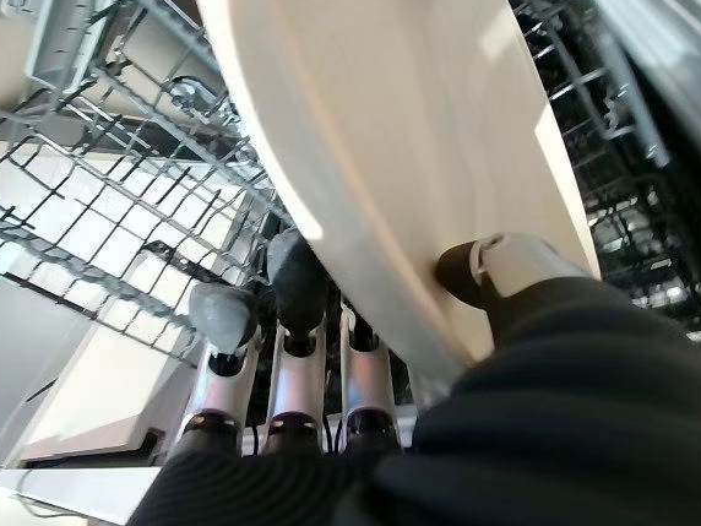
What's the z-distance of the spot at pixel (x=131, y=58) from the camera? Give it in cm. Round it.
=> Around 31 centimeters.
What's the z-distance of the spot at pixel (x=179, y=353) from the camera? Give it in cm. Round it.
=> Around 50 centimeters.
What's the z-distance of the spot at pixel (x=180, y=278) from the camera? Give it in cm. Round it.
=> Around 54 centimeters.
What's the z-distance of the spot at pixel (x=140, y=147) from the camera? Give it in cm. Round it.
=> Around 42 centimeters.
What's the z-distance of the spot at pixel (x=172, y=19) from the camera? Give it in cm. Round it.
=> Around 23 centimeters.
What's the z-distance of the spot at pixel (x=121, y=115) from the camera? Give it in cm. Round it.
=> Around 39 centimeters.
